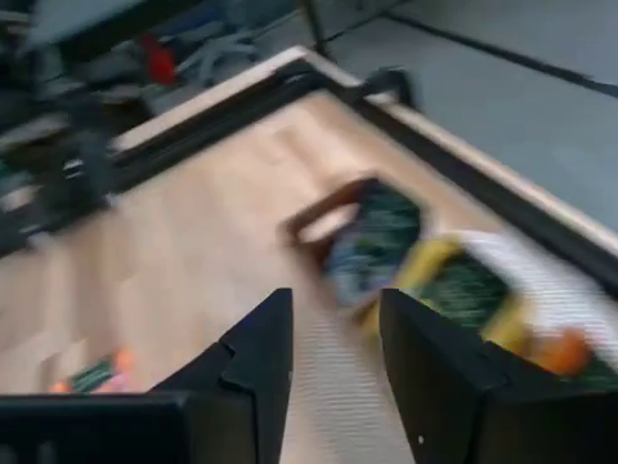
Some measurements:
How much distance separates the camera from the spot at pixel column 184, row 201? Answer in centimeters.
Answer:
approximately 49.3 cm
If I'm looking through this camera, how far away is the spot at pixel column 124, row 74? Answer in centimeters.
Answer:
approximately 30.9 cm
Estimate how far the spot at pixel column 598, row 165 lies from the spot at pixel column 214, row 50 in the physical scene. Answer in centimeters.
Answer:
approximately 277.3 cm
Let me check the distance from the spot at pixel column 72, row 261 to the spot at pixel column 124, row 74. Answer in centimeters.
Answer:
approximately 26.6 cm
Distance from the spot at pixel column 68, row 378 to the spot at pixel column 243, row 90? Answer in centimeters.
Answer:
approximately 44.2 cm
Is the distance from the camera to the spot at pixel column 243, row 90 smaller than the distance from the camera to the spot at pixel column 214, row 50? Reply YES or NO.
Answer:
YES
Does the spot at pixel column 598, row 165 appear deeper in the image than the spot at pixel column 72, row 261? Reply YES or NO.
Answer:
YES
